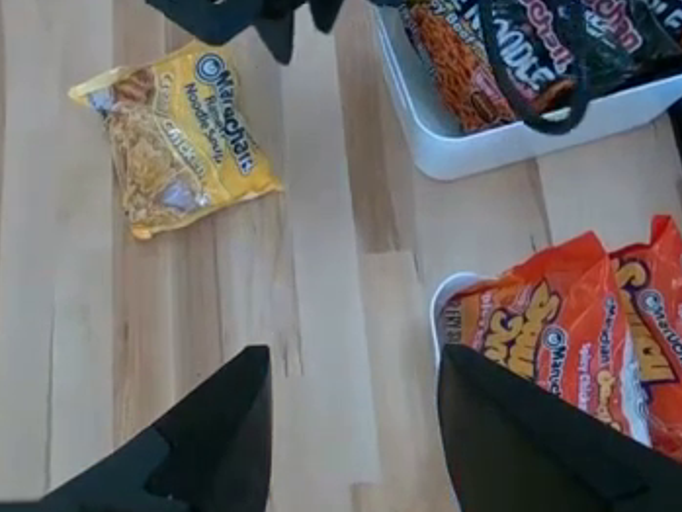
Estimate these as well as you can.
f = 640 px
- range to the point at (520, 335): 13 inches
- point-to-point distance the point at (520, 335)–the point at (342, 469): 6 inches
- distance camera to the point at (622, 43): 16 inches
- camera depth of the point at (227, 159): 17 inches
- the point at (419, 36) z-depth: 17 inches
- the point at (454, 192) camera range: 18 inches
